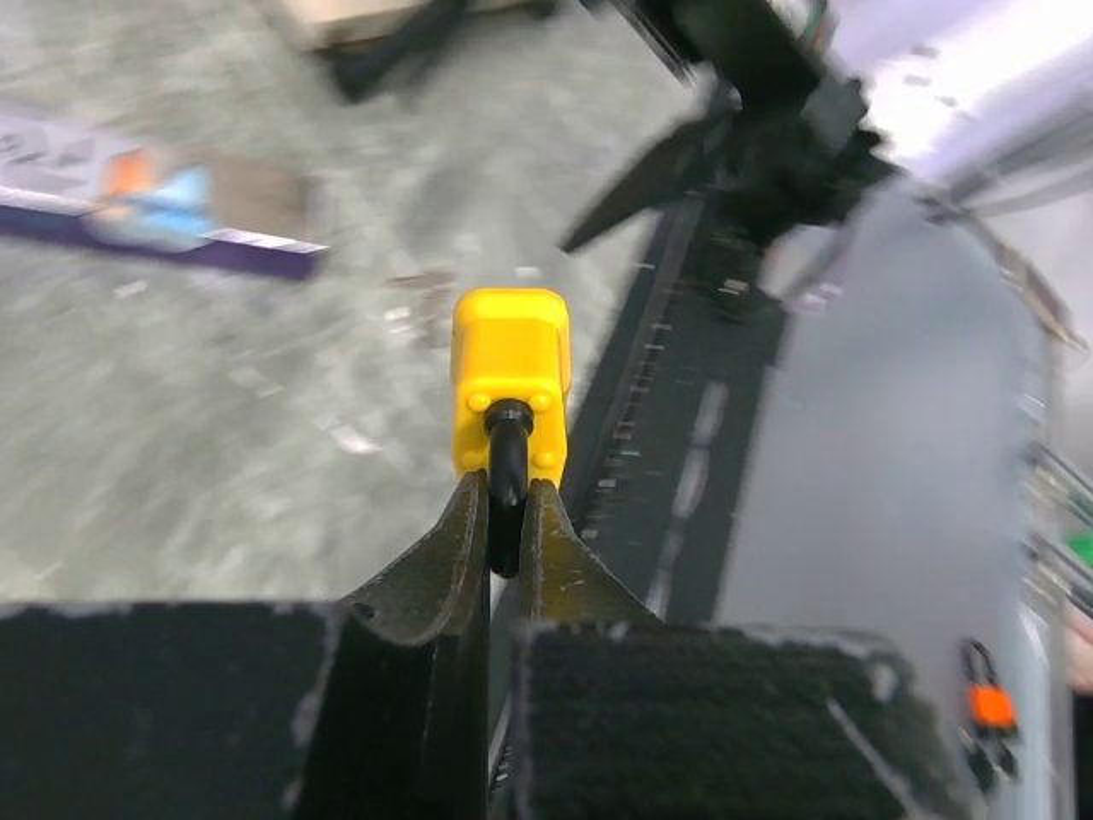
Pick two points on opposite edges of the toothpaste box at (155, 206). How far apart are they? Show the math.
True size ≈ 5.6 cm
Opposite edges: (144, 255), (169, 147)
Size in the image = √((169 - 144)² + (255 - 147)²) = 111 px
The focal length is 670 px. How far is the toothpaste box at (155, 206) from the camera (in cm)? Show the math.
Depth = focal length × true size / size in the image = 670 × 5.6 / 111 = 33.8 cm
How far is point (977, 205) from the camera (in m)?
0.783
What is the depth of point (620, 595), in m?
0.085
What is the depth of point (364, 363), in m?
0.396
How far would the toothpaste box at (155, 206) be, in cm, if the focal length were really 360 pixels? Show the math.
Depth = focal length × true size / size in the image = 360 × 5.6 / 111 = 18.2 cm
